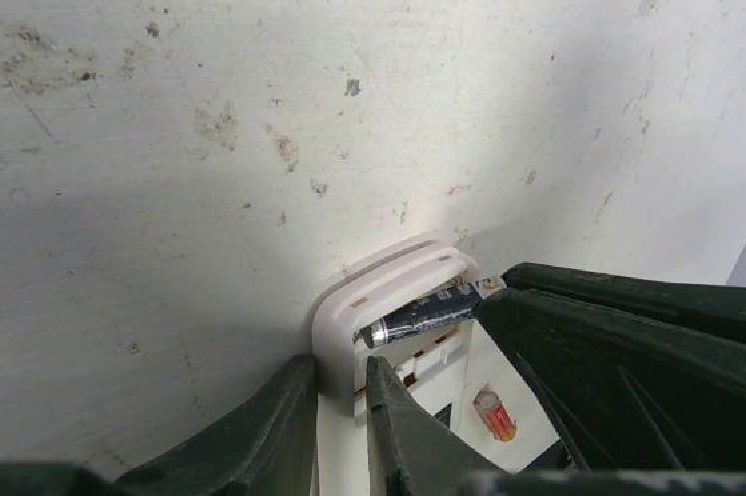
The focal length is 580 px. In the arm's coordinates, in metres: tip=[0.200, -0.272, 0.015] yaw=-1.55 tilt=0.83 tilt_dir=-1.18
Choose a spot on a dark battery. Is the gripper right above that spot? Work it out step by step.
Dark battery: at (443, 308)
Where the gripper would land: (340, 364)
Offset right in the image: about 0.030 m
Offset up in the image: about 0.006 m
Image right, in the arm's axes = (cos(yaw), sin(yaw)) = (cos(-1.55), sin(-1.55)) = (0.021, -1.000)
Image up, in the arm's axes = (-sin(yaw), cos(yaw)) = (1.000, 0.021)
Move = offset right * image right + offset up * image up = 0.030 * (0.021, -1.000) + 0.006 * (1.000, 0.021) = (0.007, -0.030) m
Goal = tip + move = (0.200, -0.272) + (0.007, -0.030) = (0.207, -0.302) m
Distance to move = sqrt(0.007^2 + (-0.030)^2) = 0.031 m
Lined up (within 0.02 m)? 0.031 >= 0.02, so no
